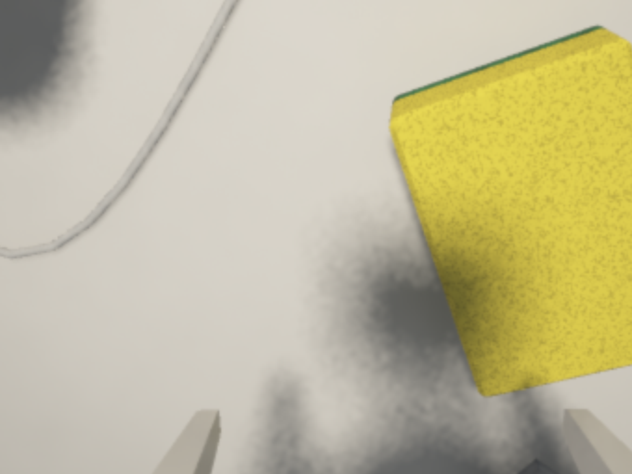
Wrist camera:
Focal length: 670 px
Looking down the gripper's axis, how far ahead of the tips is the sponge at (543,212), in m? The gripper's remaining advance to be level with the sponge at (543,212) is 0.065 m.
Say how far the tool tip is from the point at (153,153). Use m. The straight-line distance between the gripper tips and the point at (153,153) is 0.134 m.
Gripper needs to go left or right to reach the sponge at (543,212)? With respect to the fingers, the sponge at (543,212) is located on the right.
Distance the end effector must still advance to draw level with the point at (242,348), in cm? The approach-axis offset between the TCP and the point at (242,348) is 11.2 cm.
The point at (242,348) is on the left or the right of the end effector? Compared with the jaws, the point at (242,348) is off to the left.
